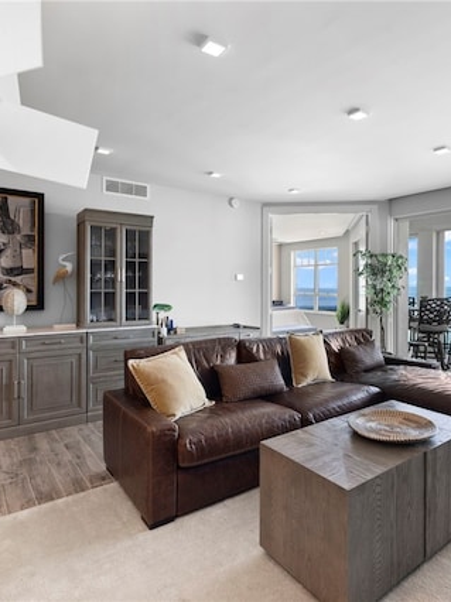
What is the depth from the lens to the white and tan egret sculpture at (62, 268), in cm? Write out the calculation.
Edges: (69, 252), (61, 282)
Real span parallel to the image plane ~ 32.8 cm
Span in the image = sqrt((69 - 61)**2 + (282 - 252)**2) = 31 px
Focal length ~ 370 px
Distance = focal length * real span / span in the image = 370 * 32.8 / 31 = 391.5 cm
